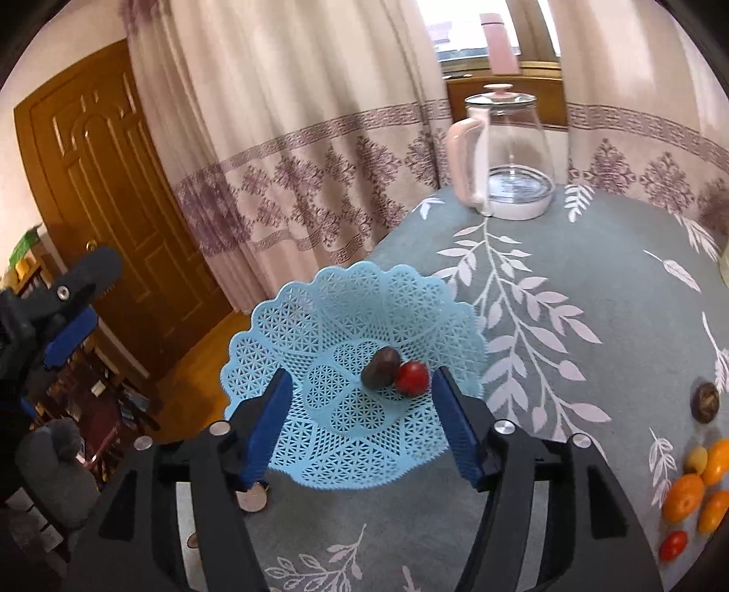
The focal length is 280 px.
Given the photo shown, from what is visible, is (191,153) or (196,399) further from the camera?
(196,399)

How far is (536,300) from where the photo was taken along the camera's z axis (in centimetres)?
25.8

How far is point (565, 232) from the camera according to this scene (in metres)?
0.317

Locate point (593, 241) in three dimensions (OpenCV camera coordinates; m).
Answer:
(0.323, -0.083, 0.286)

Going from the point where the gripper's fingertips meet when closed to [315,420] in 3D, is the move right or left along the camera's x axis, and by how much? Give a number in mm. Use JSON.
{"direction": "left", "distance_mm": 41}

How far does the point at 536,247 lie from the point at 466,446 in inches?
13.04

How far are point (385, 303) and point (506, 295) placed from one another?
0.439 ft

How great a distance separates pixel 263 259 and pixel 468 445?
1284 millimetres

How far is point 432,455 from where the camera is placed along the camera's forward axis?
0.490 ft

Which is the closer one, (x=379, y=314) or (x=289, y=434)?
(x=289, y=434)

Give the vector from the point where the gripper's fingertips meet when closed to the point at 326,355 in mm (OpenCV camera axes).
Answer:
(-36, 19, 148)

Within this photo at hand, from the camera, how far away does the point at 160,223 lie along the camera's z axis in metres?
1.284

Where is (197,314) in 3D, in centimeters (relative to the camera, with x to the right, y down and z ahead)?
(-106.4, 9.4, 159.7)

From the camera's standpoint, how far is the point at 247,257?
4.595 ft

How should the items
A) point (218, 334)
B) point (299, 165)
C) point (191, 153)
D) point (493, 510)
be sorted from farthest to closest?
point (218, 334)
point (191, 153)
point (299, 165)
point (493, 510)

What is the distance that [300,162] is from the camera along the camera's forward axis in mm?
718

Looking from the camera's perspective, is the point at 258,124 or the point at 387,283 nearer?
the point at 387,283

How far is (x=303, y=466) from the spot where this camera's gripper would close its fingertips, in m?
0.100

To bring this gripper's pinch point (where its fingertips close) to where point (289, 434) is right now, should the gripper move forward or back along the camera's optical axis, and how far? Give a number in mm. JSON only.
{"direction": "forward", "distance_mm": 76}

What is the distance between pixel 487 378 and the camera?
0.221 meters

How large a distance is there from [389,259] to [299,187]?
0.744m

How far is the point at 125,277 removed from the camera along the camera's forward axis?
46.58 inches

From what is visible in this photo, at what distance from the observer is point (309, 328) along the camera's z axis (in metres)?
0.289

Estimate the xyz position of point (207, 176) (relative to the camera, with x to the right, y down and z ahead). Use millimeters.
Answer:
(-745, -598, 1113)

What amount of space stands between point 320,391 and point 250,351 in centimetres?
7.5

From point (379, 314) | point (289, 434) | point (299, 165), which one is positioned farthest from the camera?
point (299, 165)

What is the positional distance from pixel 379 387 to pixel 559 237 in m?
0.320
